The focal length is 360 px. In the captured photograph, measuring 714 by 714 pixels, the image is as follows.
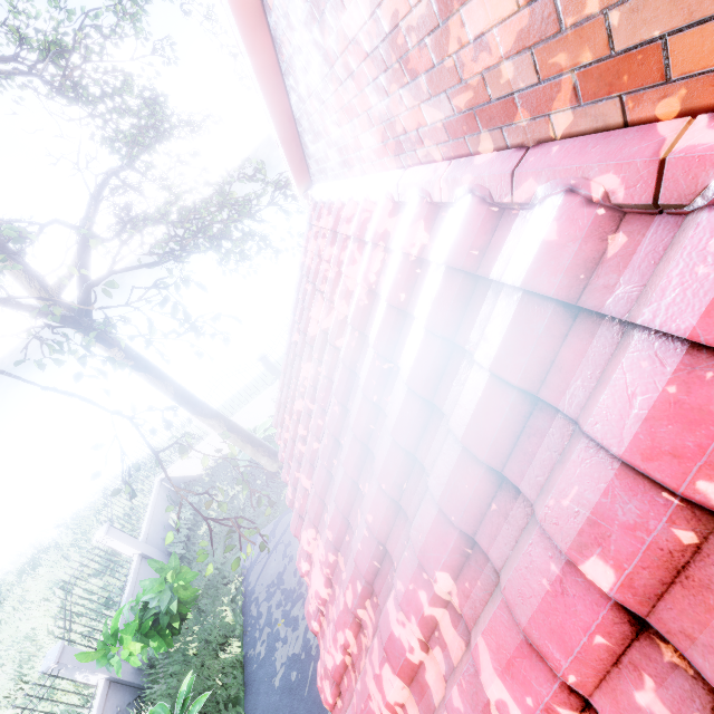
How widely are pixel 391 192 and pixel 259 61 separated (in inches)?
77.9

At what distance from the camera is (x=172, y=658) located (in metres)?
8.59

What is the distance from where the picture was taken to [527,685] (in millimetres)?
1384

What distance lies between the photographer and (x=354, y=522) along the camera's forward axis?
3.28m

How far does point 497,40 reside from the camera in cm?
147

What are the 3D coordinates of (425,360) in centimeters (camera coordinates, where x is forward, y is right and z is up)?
(228, 44, -2)

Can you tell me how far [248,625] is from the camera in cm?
849

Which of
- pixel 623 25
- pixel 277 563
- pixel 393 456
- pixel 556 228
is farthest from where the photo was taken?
pixel 277 563

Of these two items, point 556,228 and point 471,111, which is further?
point 471,111

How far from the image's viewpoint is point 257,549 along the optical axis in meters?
10.1

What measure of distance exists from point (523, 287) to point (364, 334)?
2.00m

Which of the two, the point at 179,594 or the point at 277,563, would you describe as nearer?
the point at 179,594

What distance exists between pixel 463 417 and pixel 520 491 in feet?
1.38

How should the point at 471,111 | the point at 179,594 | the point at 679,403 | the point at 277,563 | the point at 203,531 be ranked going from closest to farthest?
the point at 679,403, the point at 471,111, the point at 179,594, the point at 277,563, the point at 203,531

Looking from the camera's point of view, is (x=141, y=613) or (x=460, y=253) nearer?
(x=460, y=253)

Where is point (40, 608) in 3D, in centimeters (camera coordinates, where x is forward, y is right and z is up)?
(1359, -1204, -957)

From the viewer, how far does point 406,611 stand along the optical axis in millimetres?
2174

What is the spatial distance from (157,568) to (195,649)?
254 centimetres

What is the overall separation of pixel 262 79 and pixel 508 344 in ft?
12.7

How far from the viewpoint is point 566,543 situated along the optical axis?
126 centimetres

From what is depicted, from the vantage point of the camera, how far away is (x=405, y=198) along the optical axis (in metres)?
2.85

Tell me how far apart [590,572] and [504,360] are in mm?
839

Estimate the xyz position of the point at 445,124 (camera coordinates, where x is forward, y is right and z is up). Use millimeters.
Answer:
(2104, 523, 1371)
